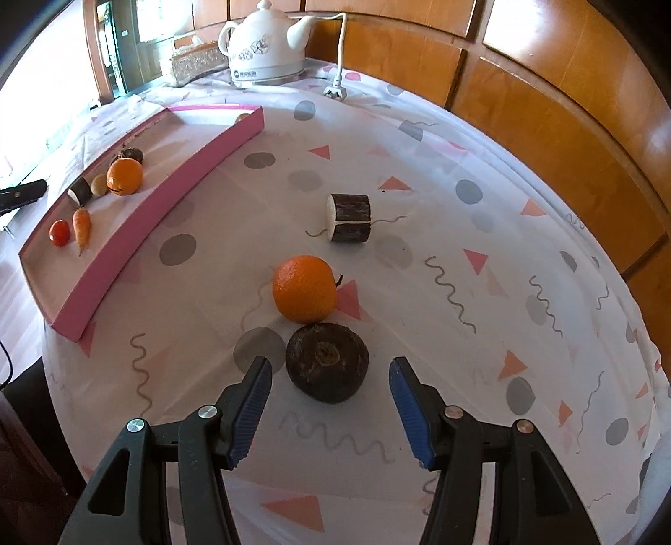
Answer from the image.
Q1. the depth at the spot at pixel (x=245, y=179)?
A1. 20.8 cm

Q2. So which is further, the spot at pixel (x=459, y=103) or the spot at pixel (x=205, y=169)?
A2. The spot at pixel (x=459, y=103)

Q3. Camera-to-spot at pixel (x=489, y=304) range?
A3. 17.6 cm

